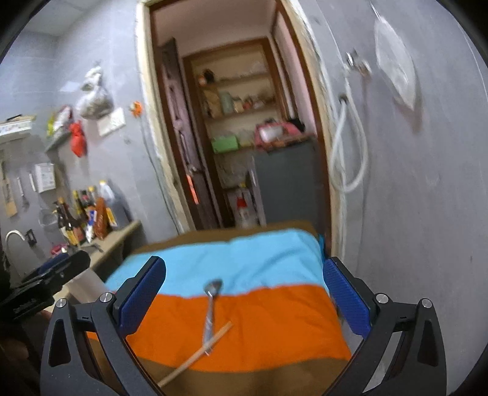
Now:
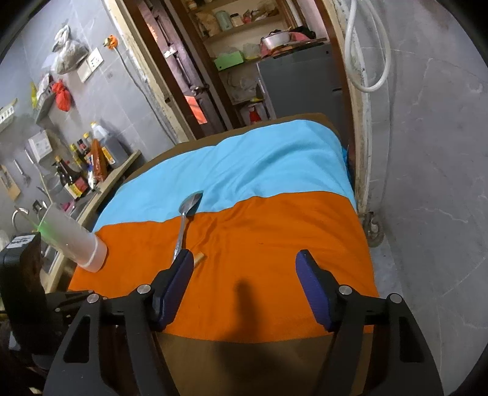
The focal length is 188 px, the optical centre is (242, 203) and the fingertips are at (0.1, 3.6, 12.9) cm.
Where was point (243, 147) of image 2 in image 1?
[252, 248]
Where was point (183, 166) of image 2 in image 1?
[201, 254]
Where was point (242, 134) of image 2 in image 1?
[249, 236]
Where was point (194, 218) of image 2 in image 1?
[217, 298]
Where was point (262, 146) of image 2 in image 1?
[266, 249]
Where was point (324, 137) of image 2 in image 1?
[309, 244]
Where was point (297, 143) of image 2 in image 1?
[291, 249]
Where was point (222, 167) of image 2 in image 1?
[236, 262]
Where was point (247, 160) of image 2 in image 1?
[255, 259]
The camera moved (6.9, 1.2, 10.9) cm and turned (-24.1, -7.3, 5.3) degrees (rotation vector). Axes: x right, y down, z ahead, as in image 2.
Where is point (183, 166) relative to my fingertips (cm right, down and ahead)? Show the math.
Match in image 1: (201, 254)
Lens distortion: small
With the camera's turn undone = (201, 254) rotated by (24.1, 7.3, -5.3) degrees = (228, 176)
Shift in x = 228 - 183 = 45 px
Pixels from centre = 228 - 242 = -14 px
Depth = (focal length · move right - pixels from centre · move ahead) / shift = (188 · 6.9 - (-14) · 10.9) / 45 = (1297.2 - (-152.6)) / 45 = 1449.8 / 45 = 32.2 cm
Right of the camera ≈ -10.7 cm
Down from the camera ≈ -6.8 cm
From the fingertips = (right, down, depth) - fingertips = (-10.7, -6.8, 32.2) - (0.1, 3.6, 12.9) = (-10.8, -10.4, 19.3) cm
Between the fingers? no
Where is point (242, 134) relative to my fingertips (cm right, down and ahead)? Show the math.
Match in image 1: (249, 236)
Lens distortion: small
With the camera's turn undone = (249, 236) rotated by (24.1, 7.3, -5.3) degrees = (273, 154)
Shift in x = 273 - 242 = 31 px
Pixels from centre = 273 - 242 = 31 px
Depth = (focal length · move right - pixels from centre · move ahead) / shift = (188 · 6.9 - 31 · 10.9) / 31 = (1297.2 - 337.9) / 31 = 959.3 / 31 = 30.9 cm
Right of the camera ≈ 0.1 cm
Down from the camera ≈ -11.9 cm
From the fingertips = (right, down, depth) - fingertips = (0.1, -11.9, 30.9) - (0.1, 3.6, 12.9) = (0.0, -15.5, 18.0) cm
Between the fingers? no
